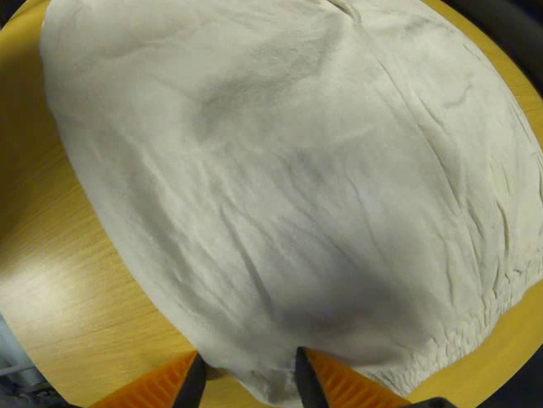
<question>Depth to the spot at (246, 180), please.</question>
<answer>12.3cm</answer>
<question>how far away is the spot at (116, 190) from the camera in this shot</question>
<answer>11.9cm</answer>
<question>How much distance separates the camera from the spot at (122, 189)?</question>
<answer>11.9cm</answer>
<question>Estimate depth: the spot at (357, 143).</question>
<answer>13.0cm</answer>
